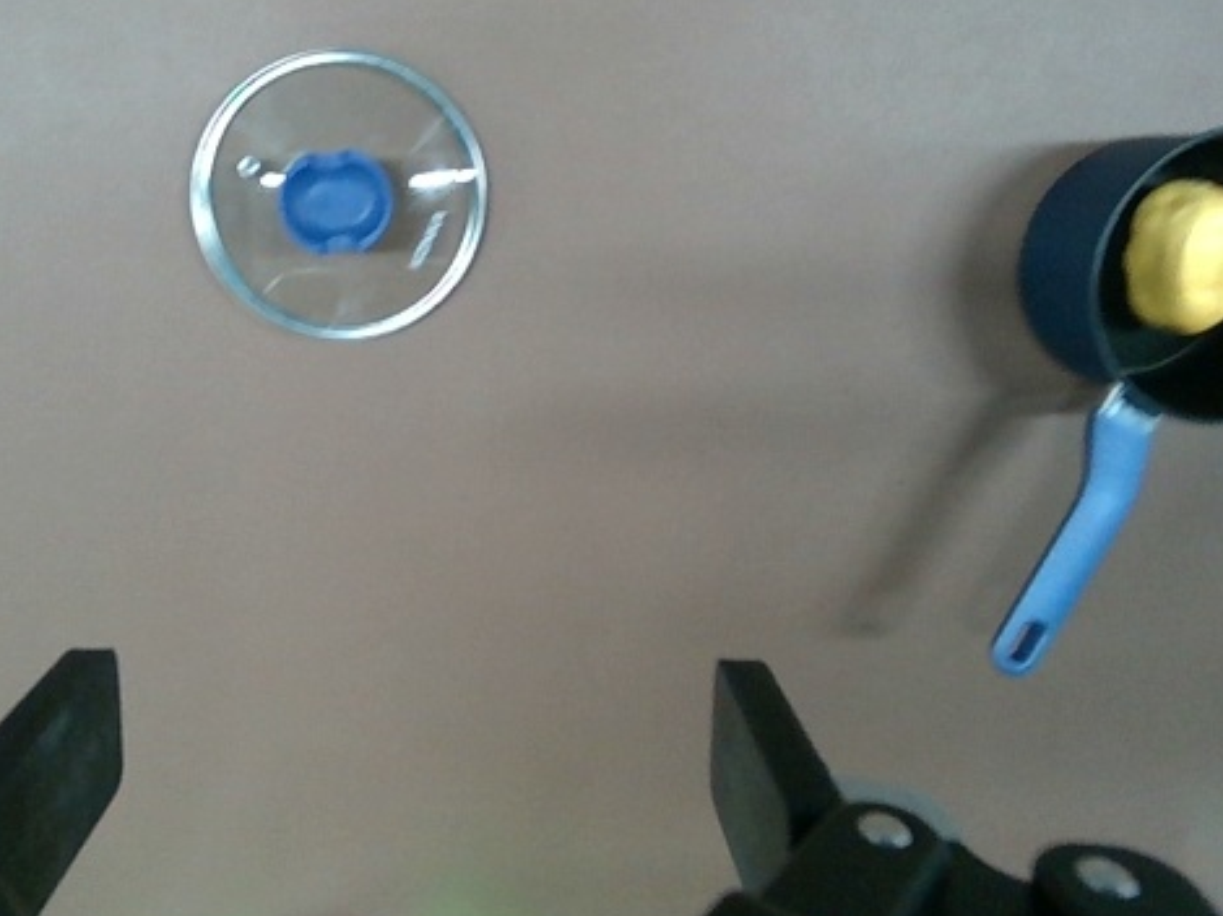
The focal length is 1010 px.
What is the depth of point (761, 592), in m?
0.672
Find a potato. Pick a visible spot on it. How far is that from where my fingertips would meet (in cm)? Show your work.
Where the fingertips would meet: pixel (418, 717), depth ~ 16.4 cm
Potato: pixel (1187, 251), depth ~ 57.9 cm
Ahead = object depth - fingertip depth = 57.9 - 16.4 = 41.5 cm
Right of the fingertips ~ 41.9 cm
Down from the fingertips ~ -11.2 cm
Straight-line distance = sqrt(ahead**2 + right**2 + down**2) = sqrt(41.5**2 + 41.9**2 + (-11.2)**2) = 60.0 cm
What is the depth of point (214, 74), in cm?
59.4
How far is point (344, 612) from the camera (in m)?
0.658
